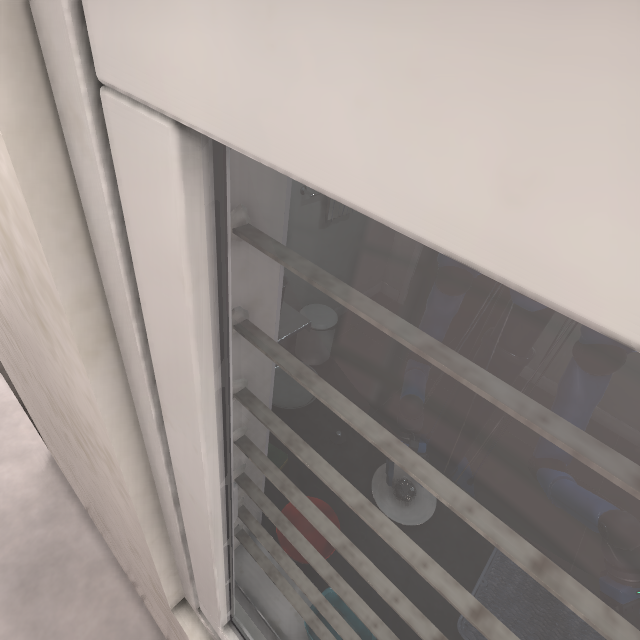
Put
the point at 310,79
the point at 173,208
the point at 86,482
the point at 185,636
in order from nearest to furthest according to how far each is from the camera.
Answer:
the point at 310,79 → the point at 173,208 → the point at 185,636 → the point at 86,482

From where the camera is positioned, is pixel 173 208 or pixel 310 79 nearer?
pixel 310 79

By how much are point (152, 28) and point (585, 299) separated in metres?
0.17

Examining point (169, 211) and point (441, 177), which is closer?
point (441, 177)

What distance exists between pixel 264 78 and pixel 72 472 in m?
1.46

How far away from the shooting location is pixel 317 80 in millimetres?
110

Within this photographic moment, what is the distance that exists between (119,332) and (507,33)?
331mm

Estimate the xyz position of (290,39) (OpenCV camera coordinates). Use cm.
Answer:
(-0.8, -7.8, 11.0)

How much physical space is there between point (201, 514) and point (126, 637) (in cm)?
158.4

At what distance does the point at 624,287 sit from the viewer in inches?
3.17

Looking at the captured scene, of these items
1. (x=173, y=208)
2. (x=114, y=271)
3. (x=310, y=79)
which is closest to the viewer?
(x=310, y=79)

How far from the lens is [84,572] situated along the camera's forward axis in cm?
163.8

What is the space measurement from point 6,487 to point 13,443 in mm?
244

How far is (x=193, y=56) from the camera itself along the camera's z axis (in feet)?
0.46

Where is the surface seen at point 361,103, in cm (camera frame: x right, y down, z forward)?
(1.1, -5.6, 10.4)

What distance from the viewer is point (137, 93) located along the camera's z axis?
0.574 feet

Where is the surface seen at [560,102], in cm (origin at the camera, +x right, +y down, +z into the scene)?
(4.6, -4.1, 7.6)

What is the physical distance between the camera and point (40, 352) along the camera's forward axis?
0.51 m

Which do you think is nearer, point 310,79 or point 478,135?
point 478,135

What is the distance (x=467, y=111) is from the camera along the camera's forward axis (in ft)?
0.29

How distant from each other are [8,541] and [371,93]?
2.30 metres

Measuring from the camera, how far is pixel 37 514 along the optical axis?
1779mm

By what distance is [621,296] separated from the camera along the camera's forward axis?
3.21 inches
